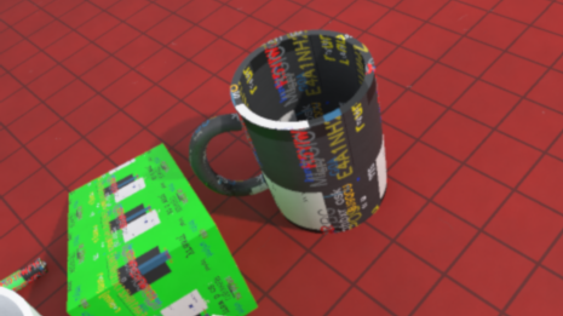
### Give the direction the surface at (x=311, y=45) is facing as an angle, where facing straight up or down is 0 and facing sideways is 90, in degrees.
90

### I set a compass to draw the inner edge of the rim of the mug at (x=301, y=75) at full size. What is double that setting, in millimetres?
69

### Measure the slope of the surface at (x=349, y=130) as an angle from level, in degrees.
89

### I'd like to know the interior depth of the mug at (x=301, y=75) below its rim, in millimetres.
88

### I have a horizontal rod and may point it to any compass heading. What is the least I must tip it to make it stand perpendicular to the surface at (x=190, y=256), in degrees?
0

